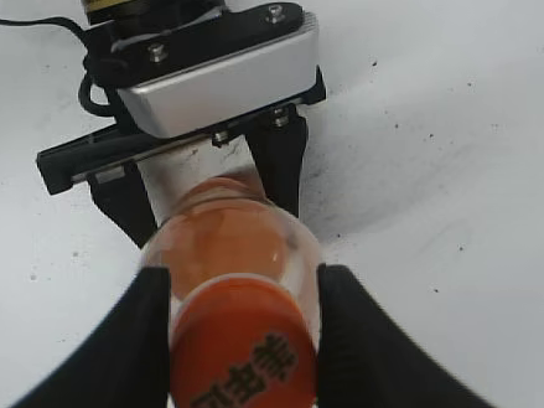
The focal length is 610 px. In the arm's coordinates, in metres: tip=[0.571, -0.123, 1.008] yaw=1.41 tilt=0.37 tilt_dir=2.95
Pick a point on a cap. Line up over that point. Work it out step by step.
Cap: at (245, 377)
Going straight down, the gripper lands at: (246, 318)
Error right in the image ≈ -0.001 m
Error up in the image ≈ -0.006 m
Image right, in the arm's axes = (cos(yaw), sin(yaw)) = (cos(1.41), sin(1.41)) = (0.160, 0.987)
Image up, in the arm's axes = (-sin(yaw), cos(yaw)) = (-0.987, 0.160)
Move = error right · image right + error up · image up = -0.001 · (0.160, 0.987) + (-0.006) · (-0.987, 0.160) = (0.006, -0.002) m
Target = tip + move = (0.571, -0.123) + (0.006, -0.002) = (0.577, -0.125) m
Length of the move = √(0.006² + (-0.002)²) = 0.006 m
Lined up before the move (within 0.02 m)? 0.006 < 0.02, so yes
